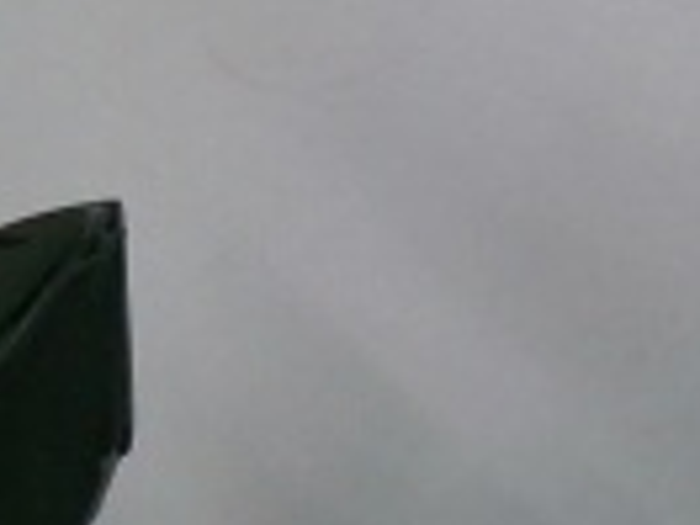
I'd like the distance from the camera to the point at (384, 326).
6.1 inches
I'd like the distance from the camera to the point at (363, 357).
6.0 inches
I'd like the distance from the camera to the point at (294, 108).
7.1 inches
